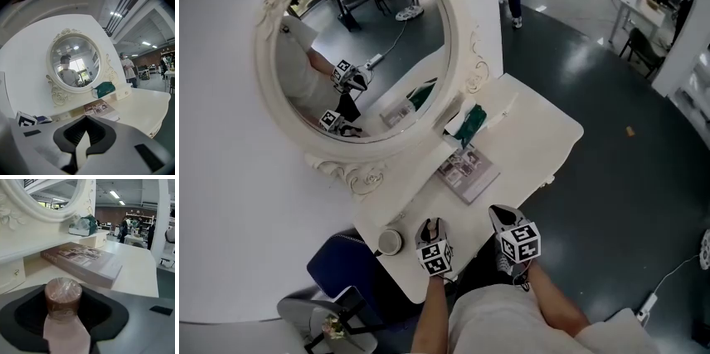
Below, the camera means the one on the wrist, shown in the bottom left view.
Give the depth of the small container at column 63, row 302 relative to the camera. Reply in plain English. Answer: Approximately 8.2 cm.
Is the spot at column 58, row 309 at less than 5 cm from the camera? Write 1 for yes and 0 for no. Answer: 0
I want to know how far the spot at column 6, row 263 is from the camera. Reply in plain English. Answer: 12.5 cm from the camera.
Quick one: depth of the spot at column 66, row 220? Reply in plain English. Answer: 35.7 cm from the camera.
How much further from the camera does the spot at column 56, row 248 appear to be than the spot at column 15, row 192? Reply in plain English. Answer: 18.1 cm, approximately.
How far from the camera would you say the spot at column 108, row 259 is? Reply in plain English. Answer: Roughly 29.7 cm.
